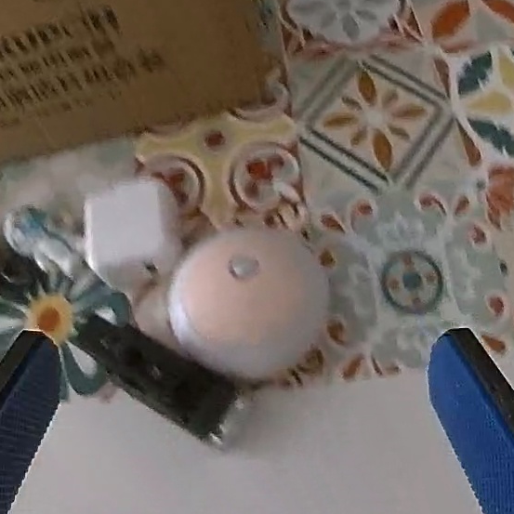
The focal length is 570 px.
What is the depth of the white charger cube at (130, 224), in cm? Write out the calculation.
Actual size ≈ 5.5 cm
Edge pixels: (125, 180), (138, 290)
Size in the image = √((138 - 125)² + (290 - 180)²) = 111 px
Distance from the camera = focal length × actual size / size in the image = 570 × 5.5 / 111 = 28.2 cm
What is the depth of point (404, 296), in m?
0.26
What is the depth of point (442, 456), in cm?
21.9
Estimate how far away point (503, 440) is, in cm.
7.7
